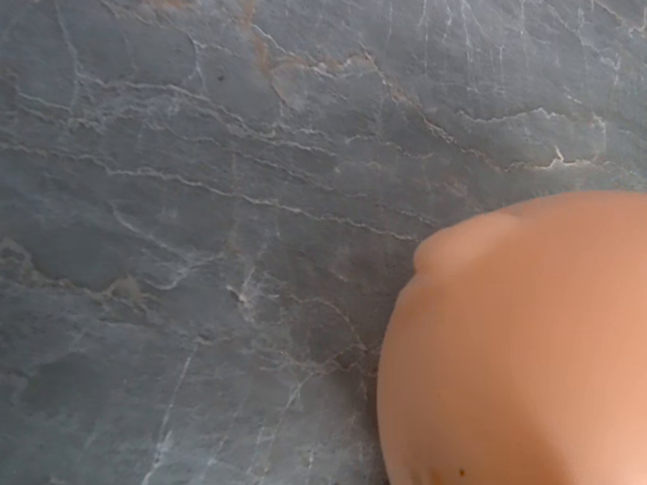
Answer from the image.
the spot at x=344, y=391 camera depth: 16.7 cm
3D dist the spot at x=196, y=342 to the spot at x=344, y=391: 4.5 cm
depth of the spot at x=120, y=306: 14.4 cm
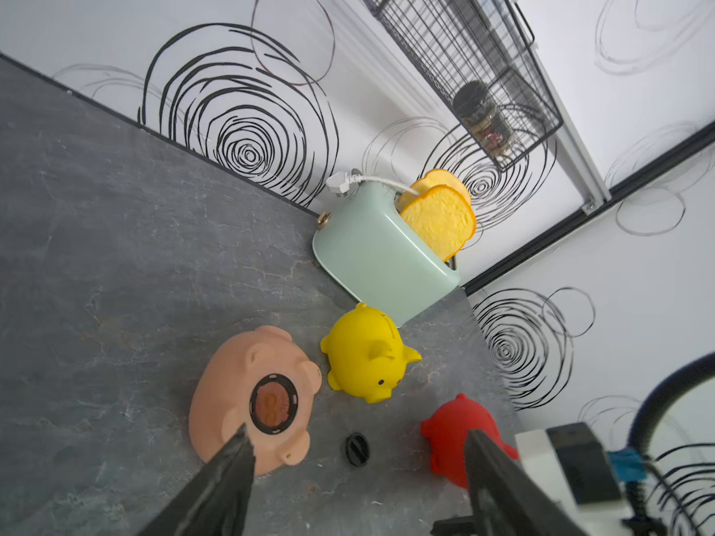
the spot at x=549, y=453 camera depth: 17.7 cm
3D dist the spot at x=549, y=453 to the spot at x=94, y=184: 48.7 cm
depth of the spot at x=94, y=184: 34.4 cm
